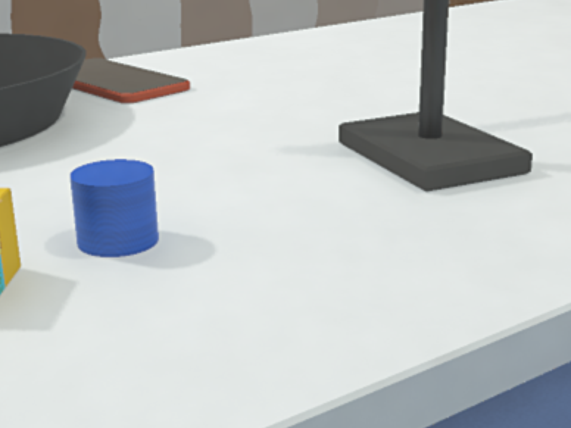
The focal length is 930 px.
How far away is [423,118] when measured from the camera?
56.8 cm

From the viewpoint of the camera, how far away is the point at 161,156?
59.6cm

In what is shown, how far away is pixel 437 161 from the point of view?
0.529m

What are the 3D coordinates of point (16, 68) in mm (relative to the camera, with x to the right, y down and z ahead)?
(-221, -120, 759)

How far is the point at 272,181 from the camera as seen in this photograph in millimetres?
547

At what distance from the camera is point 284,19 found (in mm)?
1359

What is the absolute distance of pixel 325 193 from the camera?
526 millimetres

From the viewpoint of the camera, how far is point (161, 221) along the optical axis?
1.608ft

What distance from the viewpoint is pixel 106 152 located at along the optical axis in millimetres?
607

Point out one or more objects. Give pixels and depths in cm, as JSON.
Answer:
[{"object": "phone", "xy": [125, 81], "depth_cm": 76.0}, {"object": "cylinder", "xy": [115, 208], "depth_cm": 43.8}]
